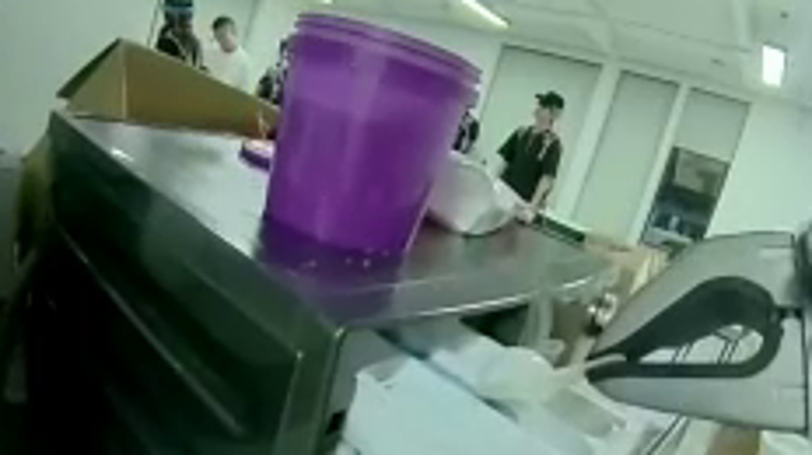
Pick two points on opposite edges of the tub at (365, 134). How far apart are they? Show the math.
Physical span: about 13.3 cm
Edge pixels: (284, 112), (443, 165)
Apparent span = sqrt((443 - 284)^2 + (165 - 112)^2) = 168 px
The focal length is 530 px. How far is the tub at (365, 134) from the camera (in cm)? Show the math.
Depth = focal length * physical span / apparent span = 530 * 13.3 / 168 = 42.0 cm
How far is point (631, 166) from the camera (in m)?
4.605
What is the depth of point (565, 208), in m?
4.885
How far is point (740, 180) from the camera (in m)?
4.251
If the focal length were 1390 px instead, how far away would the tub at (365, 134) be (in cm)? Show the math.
Depth = focal length * physical span / apparent span = 1390 * 13.3 / 168 = 110.0 cm
